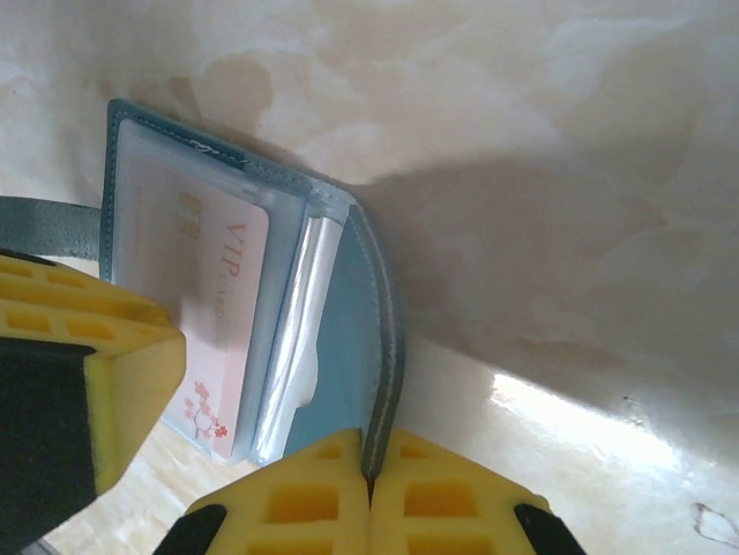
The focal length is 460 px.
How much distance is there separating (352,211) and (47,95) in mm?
137

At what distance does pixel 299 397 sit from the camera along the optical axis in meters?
0.137

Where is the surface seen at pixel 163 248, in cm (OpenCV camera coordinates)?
(-6.2, -1.0, 13.6)

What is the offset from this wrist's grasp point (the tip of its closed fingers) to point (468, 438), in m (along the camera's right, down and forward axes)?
(0.025, 0.006, 0.026)

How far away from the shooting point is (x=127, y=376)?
99 millimetres

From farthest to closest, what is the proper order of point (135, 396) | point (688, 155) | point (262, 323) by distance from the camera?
point (262, 323) > point (135, 396) > point (688, 155)

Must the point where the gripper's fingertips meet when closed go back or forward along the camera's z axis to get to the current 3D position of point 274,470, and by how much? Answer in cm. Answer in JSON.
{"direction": "back", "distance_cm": 2.0}

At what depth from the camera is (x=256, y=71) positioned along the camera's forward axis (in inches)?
4.80

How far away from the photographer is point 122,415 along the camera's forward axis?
0.326 feet

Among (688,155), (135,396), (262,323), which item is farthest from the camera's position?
(262,323)

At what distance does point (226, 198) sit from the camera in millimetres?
120

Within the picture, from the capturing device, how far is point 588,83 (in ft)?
0.286

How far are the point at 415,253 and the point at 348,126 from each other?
0.118ft

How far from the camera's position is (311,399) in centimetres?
13.6

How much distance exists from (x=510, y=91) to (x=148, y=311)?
11.2 centimetres

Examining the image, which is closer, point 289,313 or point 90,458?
point 90,458

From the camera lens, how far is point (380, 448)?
77 millimetres

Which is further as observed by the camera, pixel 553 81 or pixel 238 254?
pixel 238 254

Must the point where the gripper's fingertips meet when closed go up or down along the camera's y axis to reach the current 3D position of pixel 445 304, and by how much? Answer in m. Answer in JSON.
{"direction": "up", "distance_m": 0.030}

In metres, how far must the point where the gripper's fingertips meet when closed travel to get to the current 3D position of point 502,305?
0.045

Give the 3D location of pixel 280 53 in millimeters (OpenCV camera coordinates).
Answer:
(-23, -59, 117)

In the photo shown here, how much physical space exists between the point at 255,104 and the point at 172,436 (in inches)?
5.38

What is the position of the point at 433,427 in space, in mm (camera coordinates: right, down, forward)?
(17, 40, 124)

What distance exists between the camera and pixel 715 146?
8.0 centimetres

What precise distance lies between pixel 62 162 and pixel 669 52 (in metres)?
0.196

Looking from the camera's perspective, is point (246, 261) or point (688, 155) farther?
point (246, 261)

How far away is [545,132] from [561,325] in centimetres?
4.2
